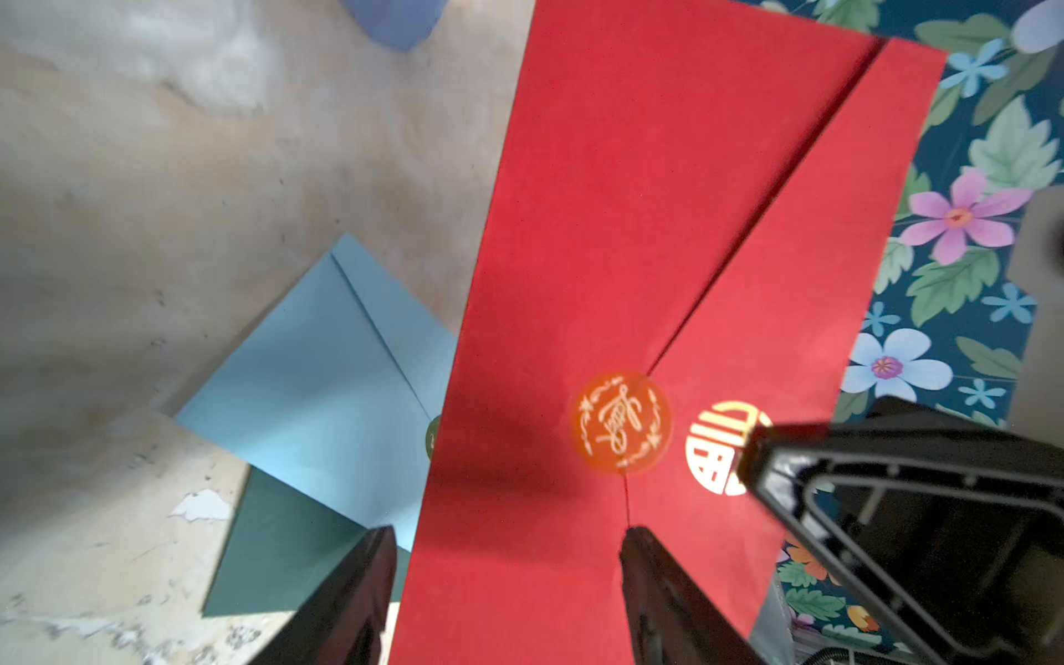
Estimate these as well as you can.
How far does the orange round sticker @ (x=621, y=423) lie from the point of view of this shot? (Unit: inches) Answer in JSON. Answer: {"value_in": 4.5}
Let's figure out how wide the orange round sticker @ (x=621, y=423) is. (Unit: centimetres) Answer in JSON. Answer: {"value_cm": 2.9}
